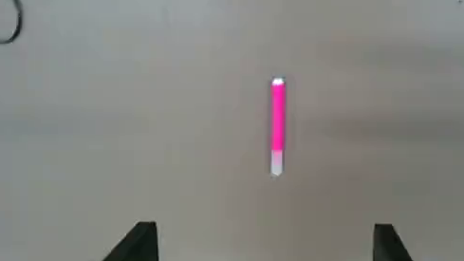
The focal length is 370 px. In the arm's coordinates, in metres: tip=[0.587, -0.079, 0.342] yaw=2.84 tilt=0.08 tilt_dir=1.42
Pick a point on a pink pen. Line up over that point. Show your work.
Pink pen: at (277, 126)
Where the gripper would land: (281, 95)
Offset right in the image ≈ -0.006 m
Offset up in the image ≈ -0.042 m
Image right, in the arm's axes = (cos(yaw), sin(yaw)) = (cos(2.84), sin(2.84)) = (-0.955, 0.297)
Image up, in the arm's axes = (-sin(yaw), cos(yaw)) = (-0.297, -0.955)
Move = offset right * image right + offset up * image up = -0.006 * (-0.955, 0.297) + (-0.042) * (-0.297, -0.955) = (0.018, 0.038) m
Target = tip + move = (0.587, -0.079) + (0.018, 0.038) = (0.605, -0.041) m
Length of the move = sqrt(0.018^2 + 0.038^2) = 0.042 m
Lined up already (within 0.02 m)? 0.042 >= 0.02, so no
